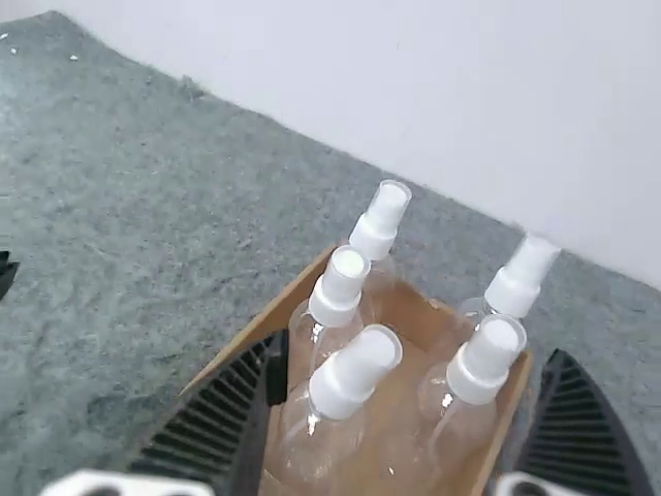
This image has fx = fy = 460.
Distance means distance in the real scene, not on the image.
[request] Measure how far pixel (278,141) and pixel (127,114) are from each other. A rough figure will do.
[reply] Best guess: 174 mm.
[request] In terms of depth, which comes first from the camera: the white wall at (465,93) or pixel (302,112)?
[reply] The white wall at (465,93) is the nearer one.
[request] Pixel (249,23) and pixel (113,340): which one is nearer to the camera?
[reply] Closer: pixel (113,340)
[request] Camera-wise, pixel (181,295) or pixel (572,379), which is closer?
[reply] Closer: pixel (572,379)
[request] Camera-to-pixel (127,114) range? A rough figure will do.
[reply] I'd estimate 539 mm.
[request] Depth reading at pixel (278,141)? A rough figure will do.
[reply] 554 mm or so.
